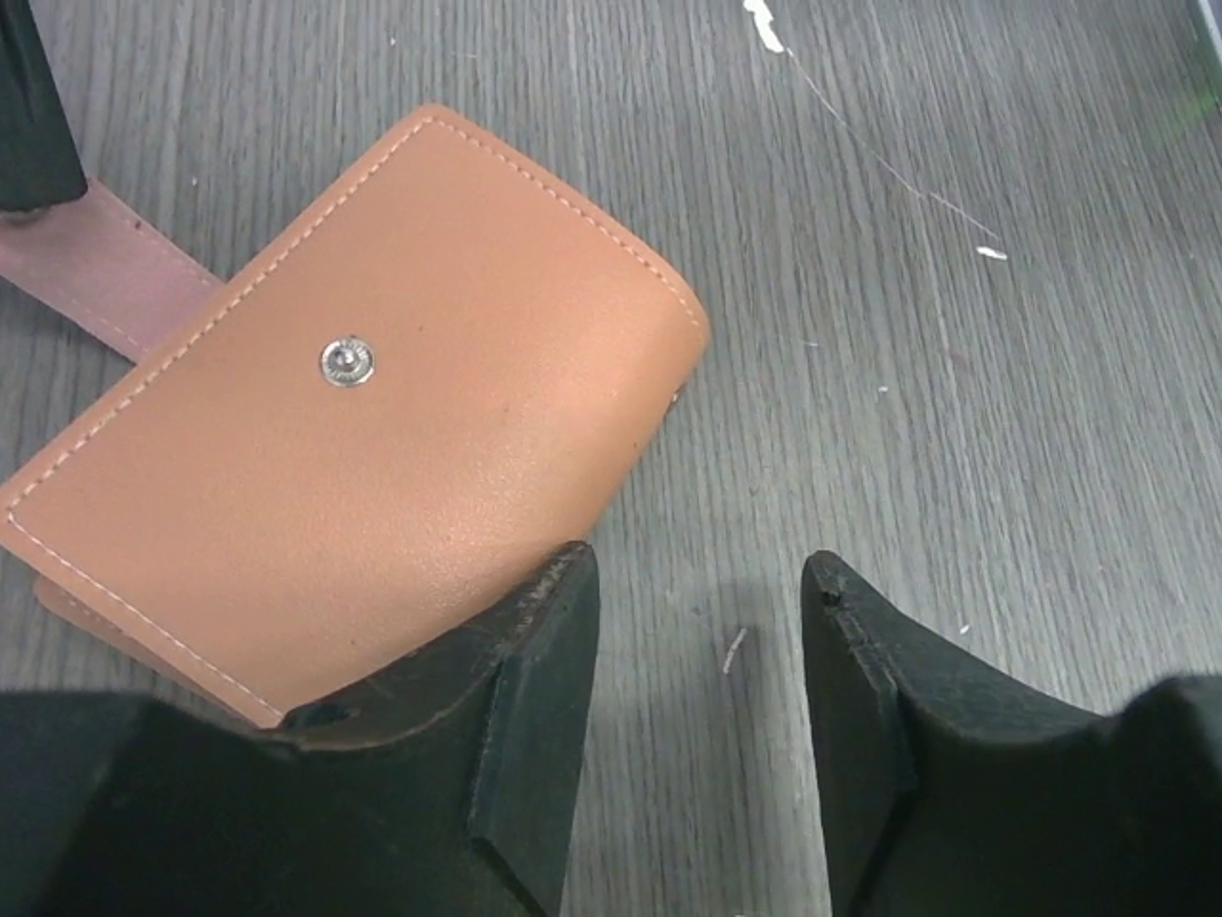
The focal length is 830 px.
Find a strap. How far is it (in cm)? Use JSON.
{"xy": [88, 258], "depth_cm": 13.9}
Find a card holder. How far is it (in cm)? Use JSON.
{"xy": [380, 428], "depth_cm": 13.8}
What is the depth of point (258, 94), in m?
0.178
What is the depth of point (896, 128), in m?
0.221
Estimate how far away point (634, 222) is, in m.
0.191
